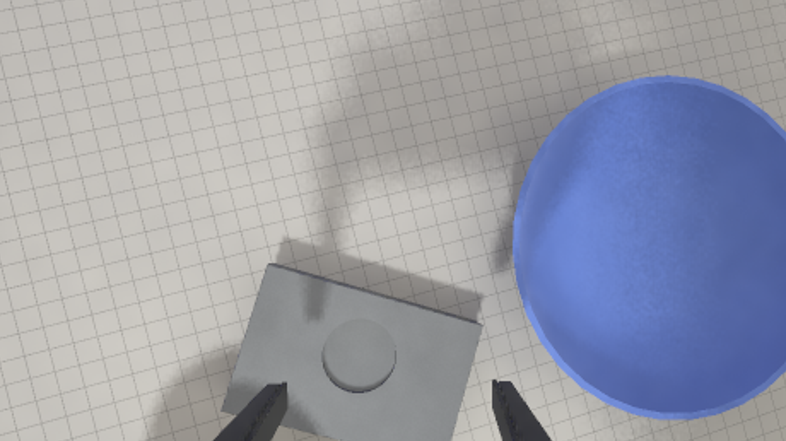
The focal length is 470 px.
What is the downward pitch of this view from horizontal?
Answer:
84°
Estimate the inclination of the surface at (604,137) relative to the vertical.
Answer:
48°
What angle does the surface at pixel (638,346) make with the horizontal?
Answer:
34°
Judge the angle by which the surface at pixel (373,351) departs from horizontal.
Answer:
0°
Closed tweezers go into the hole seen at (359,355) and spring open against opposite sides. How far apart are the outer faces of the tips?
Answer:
3.2 cm
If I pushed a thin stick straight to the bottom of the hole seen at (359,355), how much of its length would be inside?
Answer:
0.3 cm
